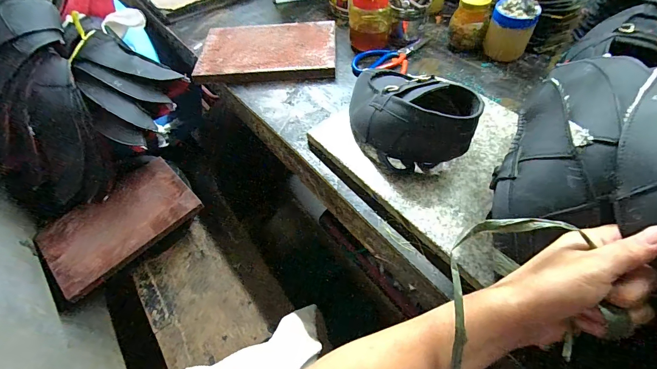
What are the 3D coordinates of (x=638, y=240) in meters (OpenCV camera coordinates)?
(0.224, 0.040, 0.236)

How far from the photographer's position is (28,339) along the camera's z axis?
50.5 cm

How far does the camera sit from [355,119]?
0.51m

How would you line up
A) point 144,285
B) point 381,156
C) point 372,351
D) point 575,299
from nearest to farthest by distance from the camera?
1. point 575,299
2. point 372,351
3. point 381,156
4. point 144,285

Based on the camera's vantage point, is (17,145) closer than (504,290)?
No

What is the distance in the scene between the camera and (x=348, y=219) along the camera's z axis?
505mm

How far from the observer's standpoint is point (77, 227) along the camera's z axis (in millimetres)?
667

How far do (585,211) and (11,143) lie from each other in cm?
91.2

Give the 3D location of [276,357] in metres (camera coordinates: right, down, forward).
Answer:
(-0.073, 0.244, 0.461)

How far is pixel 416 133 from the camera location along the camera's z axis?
0.43 metres

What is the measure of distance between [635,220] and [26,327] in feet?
2.57

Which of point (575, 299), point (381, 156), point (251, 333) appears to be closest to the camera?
point (575, 299)

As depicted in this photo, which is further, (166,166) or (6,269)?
(166,166)

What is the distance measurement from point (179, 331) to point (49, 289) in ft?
0.81

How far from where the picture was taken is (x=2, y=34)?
0.55 metres

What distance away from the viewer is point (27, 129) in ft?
1.86

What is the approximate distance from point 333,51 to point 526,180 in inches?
18.23

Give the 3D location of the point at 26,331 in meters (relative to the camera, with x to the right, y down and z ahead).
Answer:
(-0.471, 0.229, 0.509)

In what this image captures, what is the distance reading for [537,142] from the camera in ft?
1.06

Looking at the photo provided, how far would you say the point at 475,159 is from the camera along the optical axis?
0.47 metres

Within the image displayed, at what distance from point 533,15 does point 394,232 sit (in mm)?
468

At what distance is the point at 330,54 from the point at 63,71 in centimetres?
49.7

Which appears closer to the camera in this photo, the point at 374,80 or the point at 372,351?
the point at 372,351
